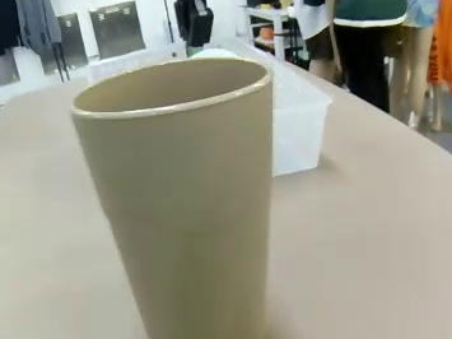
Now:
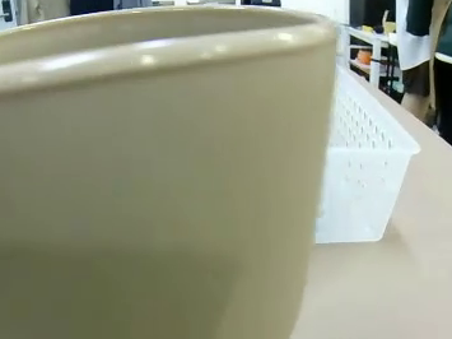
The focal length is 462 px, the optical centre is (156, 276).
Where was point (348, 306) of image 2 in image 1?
[304, 206]
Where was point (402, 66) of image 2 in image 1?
[305, 36]
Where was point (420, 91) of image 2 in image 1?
[325, 55]
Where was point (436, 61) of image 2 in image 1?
[335, 26]
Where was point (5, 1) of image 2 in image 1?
out of view
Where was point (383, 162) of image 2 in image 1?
[307, 113]
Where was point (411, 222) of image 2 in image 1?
[334, 153]
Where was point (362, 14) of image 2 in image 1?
out of view
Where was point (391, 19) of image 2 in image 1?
out of view
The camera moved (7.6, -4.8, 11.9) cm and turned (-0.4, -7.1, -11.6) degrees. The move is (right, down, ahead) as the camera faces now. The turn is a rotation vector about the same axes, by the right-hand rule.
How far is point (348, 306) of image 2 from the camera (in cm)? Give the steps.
Same point in image 1: (304, 206)
Lens distortion: too large to triangulate
Depth ≈ 24.3 cm
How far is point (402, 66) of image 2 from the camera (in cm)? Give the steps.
Same point in image 1: (305, 36)
Lens distortion: too large to triangulate
Depth ≈ 182.7 cm
